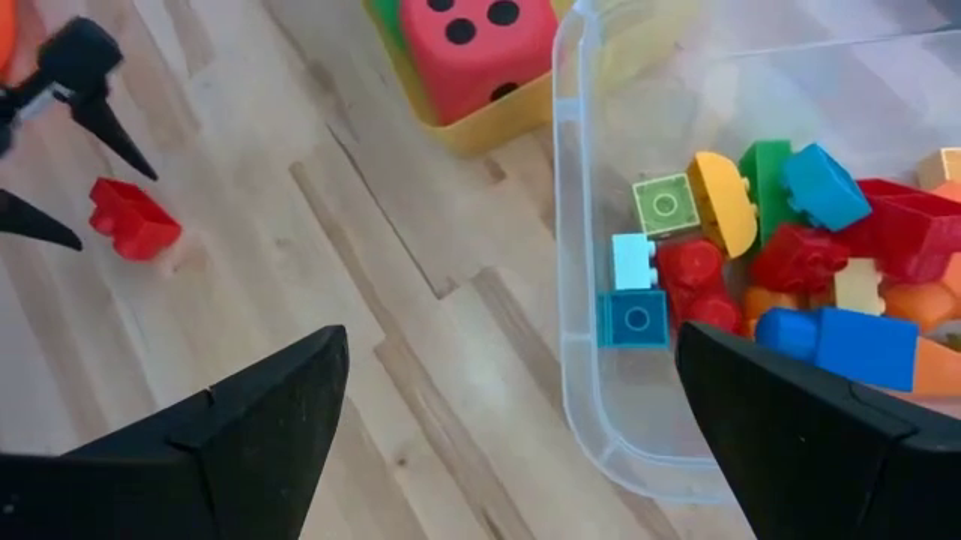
Query: Would pushing the red block at (131, 219) to the right, as seen from the camera, move it toward the yellow block at (718, 186)?
Result: yes
Query: Which direction should the red block at (131, 219) be nudged, left or right, to bring it sideways toward the yellow block at (718, 186) in the picture?
Result: right
Query: In a Cartesian frame with y pointing up over the image, would subtracting the y of the yellow block at (718, 186) from the y of the blue square block at (632, 309) give a positive or negative number?
Result: negative
Query: Is more or less of the blue square block at (632, 309) found on the photo's left half than on its right half?
Result: less
